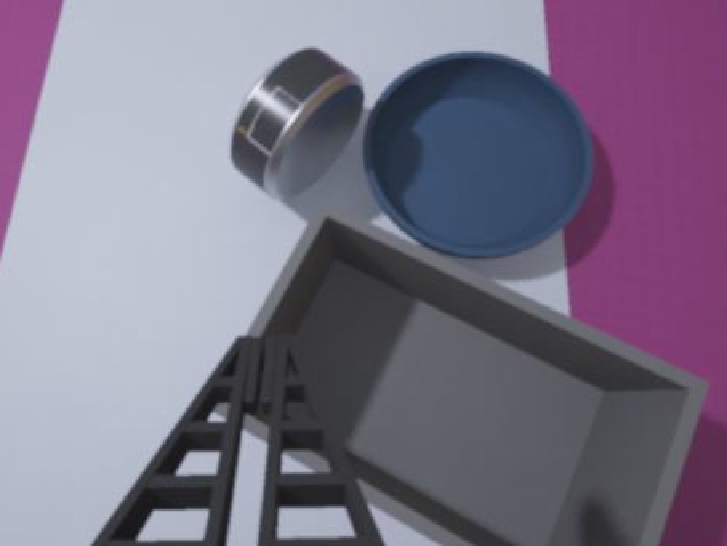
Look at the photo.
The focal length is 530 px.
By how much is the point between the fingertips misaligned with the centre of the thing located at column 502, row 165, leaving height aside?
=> approximately 15.5 centimetres
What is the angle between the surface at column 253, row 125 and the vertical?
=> approximately 53°
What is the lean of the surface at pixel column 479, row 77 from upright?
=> approximately 23°
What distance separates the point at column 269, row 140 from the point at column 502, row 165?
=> approximately 15.4 centimetres
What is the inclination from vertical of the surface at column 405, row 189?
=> approximately 90°
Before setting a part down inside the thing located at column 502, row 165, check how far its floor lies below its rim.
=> approximately 2.9 centimetres
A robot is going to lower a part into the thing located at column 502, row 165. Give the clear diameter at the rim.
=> approximately 12.3 centimetres
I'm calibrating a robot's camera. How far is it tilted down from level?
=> approximately 77°
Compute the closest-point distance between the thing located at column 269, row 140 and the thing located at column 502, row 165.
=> approximately 0.5 centimetres
